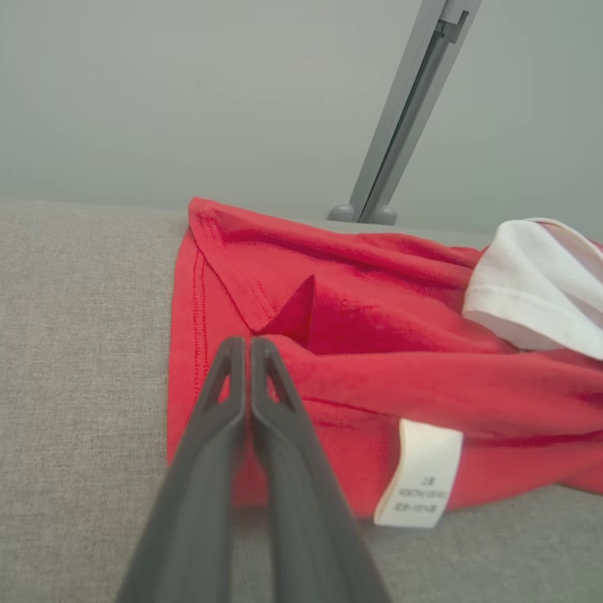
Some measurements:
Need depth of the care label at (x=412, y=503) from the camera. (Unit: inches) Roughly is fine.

5

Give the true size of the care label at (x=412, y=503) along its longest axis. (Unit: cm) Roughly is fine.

3

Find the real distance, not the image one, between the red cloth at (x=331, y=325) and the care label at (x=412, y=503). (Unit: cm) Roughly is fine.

7

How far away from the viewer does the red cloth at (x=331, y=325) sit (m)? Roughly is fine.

0.17

